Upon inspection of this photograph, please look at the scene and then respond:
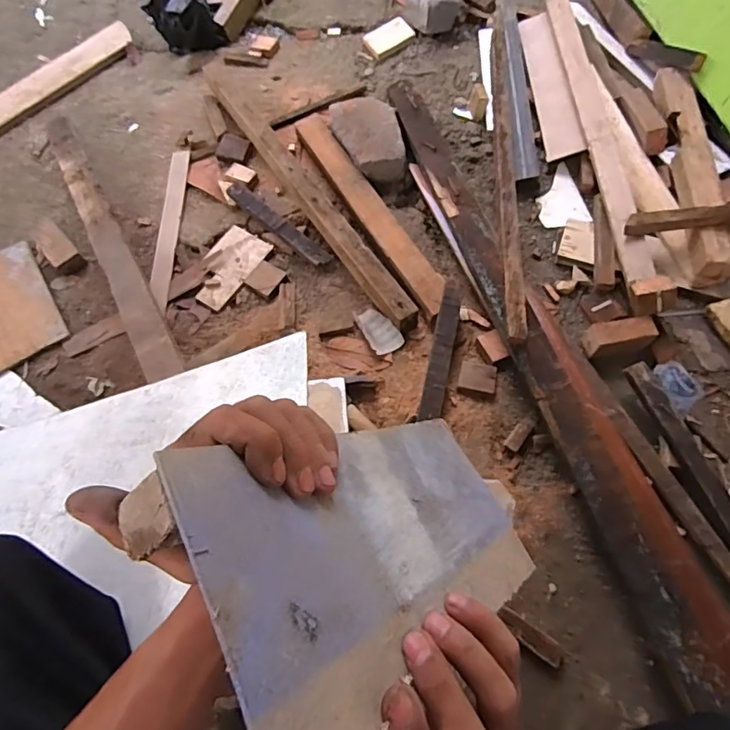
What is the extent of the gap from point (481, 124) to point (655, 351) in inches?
24.88

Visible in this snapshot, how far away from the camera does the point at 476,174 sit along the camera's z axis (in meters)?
1.093

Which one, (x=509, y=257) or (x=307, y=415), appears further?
(x=509, y=257)

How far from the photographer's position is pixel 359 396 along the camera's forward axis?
86.0 cm

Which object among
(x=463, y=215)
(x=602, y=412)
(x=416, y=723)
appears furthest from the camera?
(x=463, y=215)

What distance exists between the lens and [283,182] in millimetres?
1109

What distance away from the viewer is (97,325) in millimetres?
970

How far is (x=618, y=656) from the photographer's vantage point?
0.698m

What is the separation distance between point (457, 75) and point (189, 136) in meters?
0.648

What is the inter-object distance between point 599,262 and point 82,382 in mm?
958

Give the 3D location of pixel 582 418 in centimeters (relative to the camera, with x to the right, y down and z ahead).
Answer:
(32.9, 8.1, 78.0)

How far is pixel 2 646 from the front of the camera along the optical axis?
0.367 metres

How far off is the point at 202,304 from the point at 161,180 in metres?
0.354

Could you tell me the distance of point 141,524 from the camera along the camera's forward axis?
203 mm

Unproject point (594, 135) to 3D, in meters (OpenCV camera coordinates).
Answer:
(0.447, -0.447, 1.005)

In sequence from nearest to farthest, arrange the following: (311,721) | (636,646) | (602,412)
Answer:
(311,721) → (636,646) → (602,412)

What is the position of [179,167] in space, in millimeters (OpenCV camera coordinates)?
(-405, -432, 1127)

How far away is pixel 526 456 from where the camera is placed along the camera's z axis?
2.729ft

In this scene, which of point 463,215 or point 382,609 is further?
point 463,215

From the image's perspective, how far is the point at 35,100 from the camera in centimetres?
125.3

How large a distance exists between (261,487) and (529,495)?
654 millimetres

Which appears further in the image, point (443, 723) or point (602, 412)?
point (602, 412)

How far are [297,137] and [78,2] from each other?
92.4 cm
